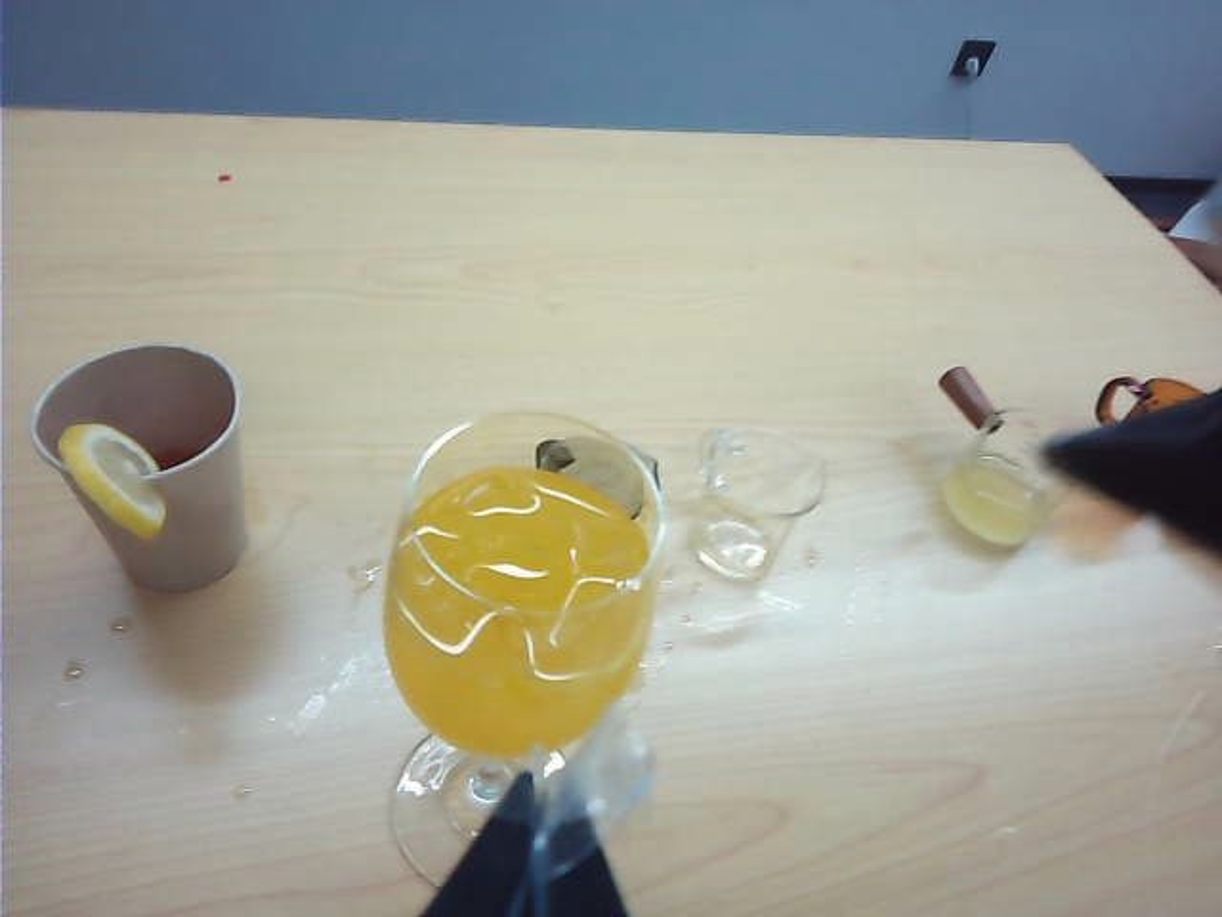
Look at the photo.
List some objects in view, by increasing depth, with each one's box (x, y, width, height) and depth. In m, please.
wine glass: [384, 413, 280, 470], 0.236 m
lemon slice: [57, 424, 109, 117], 0.308 m
paper cup: [31, 344, 215, 248], 0.390 m

